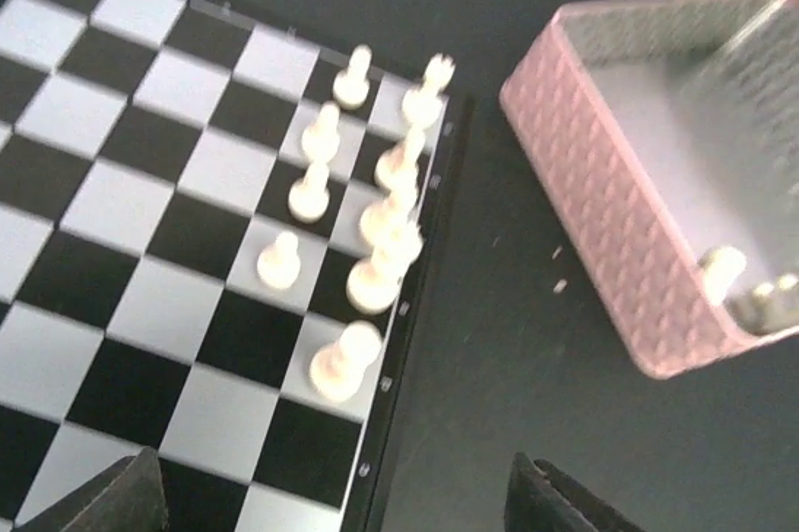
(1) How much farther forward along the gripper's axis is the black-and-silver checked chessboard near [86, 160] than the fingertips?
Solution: 145 mm
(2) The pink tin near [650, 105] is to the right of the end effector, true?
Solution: yep
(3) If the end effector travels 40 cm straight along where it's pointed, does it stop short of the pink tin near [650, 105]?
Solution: nope
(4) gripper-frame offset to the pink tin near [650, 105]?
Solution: right 177 mm / up 27 mm / forward 269 mm
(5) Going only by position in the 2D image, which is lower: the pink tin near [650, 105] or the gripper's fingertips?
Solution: the gripper's fingertips
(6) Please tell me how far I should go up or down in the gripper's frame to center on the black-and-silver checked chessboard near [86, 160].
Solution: up 22 mm
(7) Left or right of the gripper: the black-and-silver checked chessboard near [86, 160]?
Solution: left
